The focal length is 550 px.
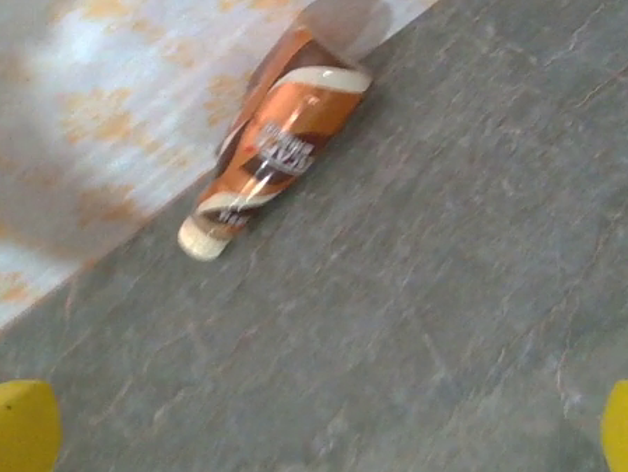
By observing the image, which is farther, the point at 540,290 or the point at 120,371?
the point at 120,371

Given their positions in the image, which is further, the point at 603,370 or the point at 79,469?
the point at 79,469

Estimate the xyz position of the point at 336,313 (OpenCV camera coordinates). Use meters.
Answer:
(0.013, 0.045, 0.325)

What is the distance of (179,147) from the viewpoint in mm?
400

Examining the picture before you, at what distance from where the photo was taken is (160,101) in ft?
1.18

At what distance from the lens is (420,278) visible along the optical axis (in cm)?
30.0

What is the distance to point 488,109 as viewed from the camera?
0.30 metres

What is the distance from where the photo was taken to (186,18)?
31.3 cm

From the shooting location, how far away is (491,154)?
0.30 meters

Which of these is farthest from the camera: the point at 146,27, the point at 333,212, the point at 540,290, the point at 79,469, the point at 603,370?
the point at 79,469

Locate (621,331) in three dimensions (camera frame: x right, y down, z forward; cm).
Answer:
(13.6, 4.2, 23.9)

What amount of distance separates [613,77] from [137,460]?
37.4 centimetres

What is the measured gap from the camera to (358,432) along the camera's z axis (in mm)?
296

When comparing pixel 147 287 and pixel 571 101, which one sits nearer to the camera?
pixel 571 101

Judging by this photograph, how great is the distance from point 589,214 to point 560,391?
0.08 metres

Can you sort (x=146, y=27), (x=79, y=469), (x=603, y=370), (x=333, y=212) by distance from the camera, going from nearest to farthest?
(x=603, y=370) < (x=146, y=27) < (x=333, y=212) < (x=79, y=469)

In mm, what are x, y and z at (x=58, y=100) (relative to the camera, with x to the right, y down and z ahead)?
(-159, -84, 337)

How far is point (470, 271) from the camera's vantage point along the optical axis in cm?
28.6

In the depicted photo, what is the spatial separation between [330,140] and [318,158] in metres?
0.01

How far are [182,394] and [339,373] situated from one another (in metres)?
0.12

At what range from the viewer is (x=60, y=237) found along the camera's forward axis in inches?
17.66

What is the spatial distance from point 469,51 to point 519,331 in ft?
0.55

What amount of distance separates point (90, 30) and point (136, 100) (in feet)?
0.19
